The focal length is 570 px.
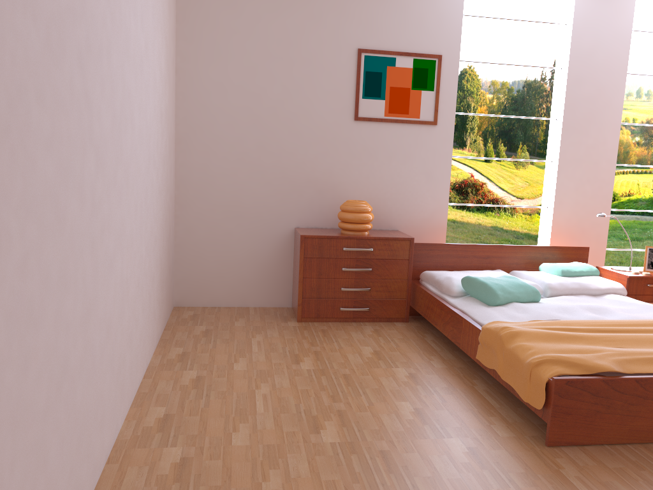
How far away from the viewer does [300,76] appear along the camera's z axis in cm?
412

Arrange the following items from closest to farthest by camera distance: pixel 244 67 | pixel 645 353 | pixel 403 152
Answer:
pixel 645 353 < pixel 244 67 < pixel 403 152

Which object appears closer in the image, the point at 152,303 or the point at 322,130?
the point at 152,303

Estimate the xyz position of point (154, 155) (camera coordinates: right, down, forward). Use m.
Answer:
(-0.94, -0.49, 3.07)

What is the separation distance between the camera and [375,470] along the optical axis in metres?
2.10

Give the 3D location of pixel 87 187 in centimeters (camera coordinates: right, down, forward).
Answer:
(-73, -18, 173)

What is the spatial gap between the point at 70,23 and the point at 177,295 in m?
2.91

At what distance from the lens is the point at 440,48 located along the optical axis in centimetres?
425

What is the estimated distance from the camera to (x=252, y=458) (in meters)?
2.15

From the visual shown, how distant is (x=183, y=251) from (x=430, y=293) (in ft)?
5.95

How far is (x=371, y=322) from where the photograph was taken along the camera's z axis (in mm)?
4054

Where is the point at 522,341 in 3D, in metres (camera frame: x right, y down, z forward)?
(0.94, 0.46, 2.70)

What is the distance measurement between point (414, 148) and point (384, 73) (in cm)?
61

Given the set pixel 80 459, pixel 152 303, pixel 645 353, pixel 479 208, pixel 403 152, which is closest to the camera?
pixel 80 459

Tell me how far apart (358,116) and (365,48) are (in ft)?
1.63

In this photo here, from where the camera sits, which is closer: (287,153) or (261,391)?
(261,391)

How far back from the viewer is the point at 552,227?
4605mm

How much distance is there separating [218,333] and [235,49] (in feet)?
6.56

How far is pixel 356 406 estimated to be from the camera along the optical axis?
2.64 meters

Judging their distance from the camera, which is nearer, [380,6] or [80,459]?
[80,459]

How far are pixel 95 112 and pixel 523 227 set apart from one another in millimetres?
5804

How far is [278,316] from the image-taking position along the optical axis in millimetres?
4113

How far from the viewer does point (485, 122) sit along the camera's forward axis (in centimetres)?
653
